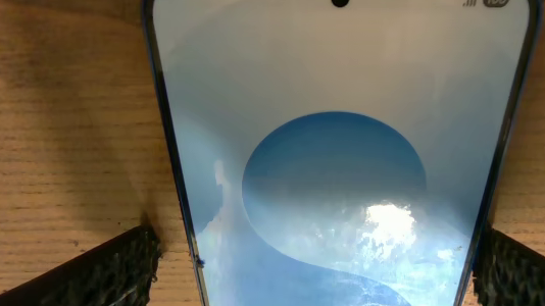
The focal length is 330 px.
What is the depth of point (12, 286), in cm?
10.3
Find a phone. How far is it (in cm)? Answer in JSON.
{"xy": [339, 70], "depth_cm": 6.8}
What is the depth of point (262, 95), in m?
0.070
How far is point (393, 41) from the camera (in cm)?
6.6
